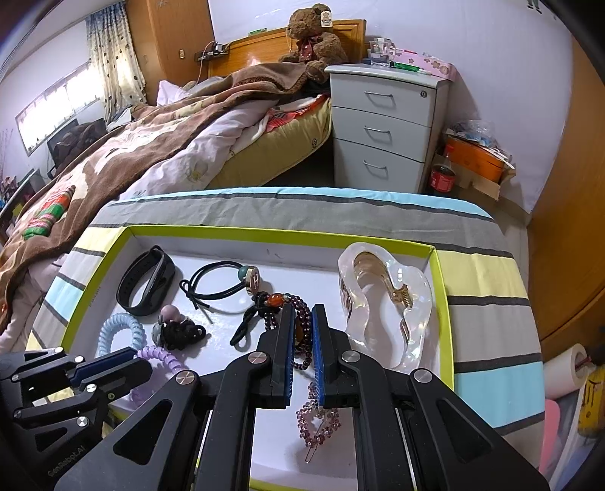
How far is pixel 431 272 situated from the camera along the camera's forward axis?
136 mm

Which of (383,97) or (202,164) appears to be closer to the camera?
(202,164)

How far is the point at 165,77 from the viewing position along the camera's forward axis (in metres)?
1.233

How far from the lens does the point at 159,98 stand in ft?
4.263

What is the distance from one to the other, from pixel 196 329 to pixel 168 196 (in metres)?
0.215

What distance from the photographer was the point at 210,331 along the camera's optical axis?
0.146 m

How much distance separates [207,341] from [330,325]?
8.4 cm

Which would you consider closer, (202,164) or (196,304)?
(196,304)

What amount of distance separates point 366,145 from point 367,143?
0.034 feet

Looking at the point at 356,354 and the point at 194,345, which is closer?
the point at 356,354

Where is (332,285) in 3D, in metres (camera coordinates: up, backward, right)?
(-0.022, -0.163, 0.022)

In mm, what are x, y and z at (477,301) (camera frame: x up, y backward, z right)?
(-36, -138, 136)

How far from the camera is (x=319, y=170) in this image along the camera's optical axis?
3.557 feet

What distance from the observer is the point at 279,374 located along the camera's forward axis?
0.227ft

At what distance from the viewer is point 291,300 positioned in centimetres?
13.2

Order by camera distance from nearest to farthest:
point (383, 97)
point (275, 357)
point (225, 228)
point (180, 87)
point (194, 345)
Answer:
1. point (275, 357)
2. point (194, 345)
3. point (225, 228)
4. point (383, 97)
5. point (180, 87)

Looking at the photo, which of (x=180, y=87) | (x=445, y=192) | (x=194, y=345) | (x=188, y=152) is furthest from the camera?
(x=180, y=87)

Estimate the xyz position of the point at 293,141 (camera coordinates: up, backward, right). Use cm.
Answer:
(39.2, -74.4, -2.6)

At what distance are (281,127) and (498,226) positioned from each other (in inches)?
28.20

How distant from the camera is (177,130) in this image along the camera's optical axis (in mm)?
696

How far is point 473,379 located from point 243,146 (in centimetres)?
72.6

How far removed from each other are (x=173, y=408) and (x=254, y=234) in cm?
13.1

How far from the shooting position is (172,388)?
0.054m
